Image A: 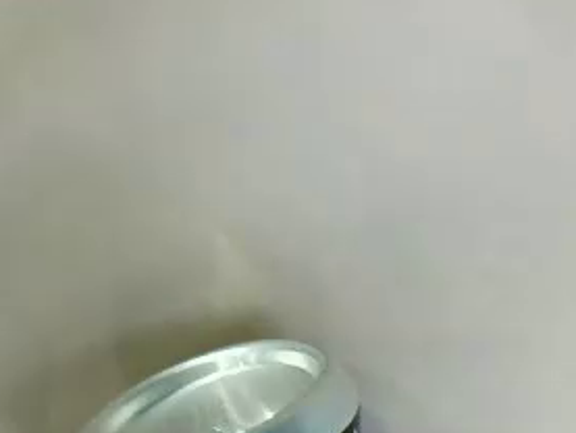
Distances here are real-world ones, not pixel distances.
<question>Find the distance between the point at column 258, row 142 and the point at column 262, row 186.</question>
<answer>0.8 cm</answer>
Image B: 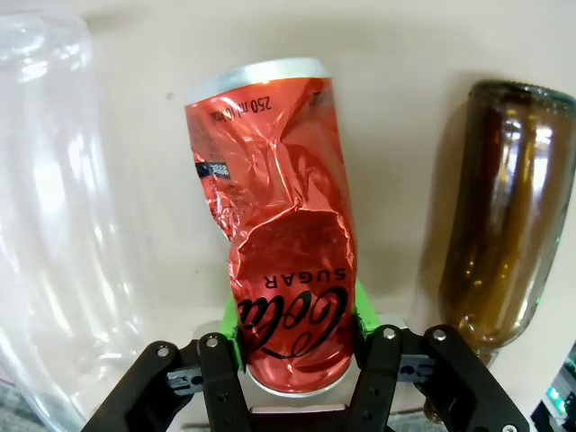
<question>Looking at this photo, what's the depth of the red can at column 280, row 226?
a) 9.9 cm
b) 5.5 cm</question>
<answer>a</answer>
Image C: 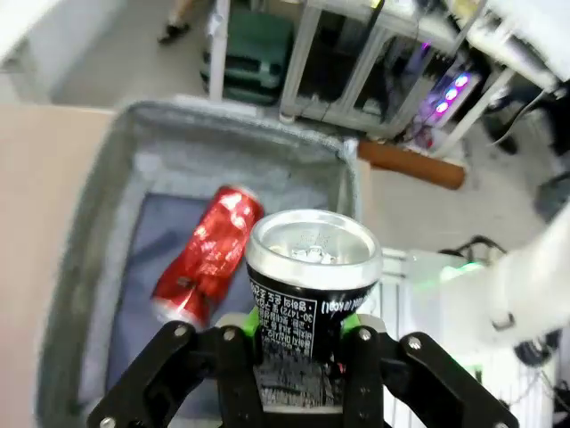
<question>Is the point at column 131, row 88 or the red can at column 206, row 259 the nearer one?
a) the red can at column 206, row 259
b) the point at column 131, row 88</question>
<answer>a</answer>
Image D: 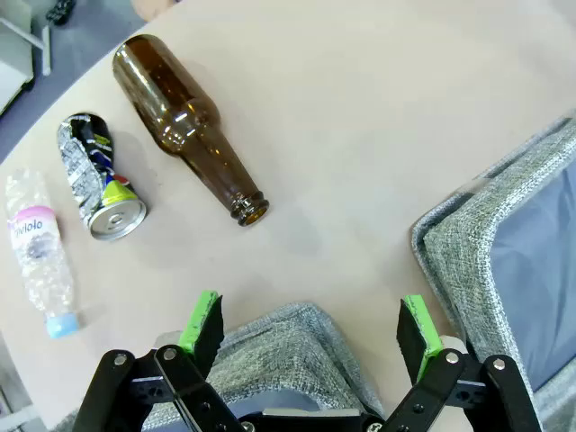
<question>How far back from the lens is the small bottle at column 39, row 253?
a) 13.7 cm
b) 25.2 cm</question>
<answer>b</answer>
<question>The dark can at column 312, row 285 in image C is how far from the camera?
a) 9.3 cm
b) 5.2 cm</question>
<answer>a</answer>
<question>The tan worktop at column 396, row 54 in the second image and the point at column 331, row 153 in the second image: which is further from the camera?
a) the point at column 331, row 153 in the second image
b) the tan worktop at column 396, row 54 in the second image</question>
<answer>b</answer>
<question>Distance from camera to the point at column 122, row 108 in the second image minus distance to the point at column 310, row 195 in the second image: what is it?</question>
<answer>3.0 cm</answer>
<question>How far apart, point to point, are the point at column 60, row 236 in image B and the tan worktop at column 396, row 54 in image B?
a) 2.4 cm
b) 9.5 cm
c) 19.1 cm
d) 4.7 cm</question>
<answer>c</answer>
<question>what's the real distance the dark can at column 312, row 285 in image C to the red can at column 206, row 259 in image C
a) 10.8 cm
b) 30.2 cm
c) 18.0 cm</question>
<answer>c</answer>
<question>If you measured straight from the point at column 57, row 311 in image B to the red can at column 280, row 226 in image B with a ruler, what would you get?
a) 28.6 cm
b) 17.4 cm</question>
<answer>b</answer>
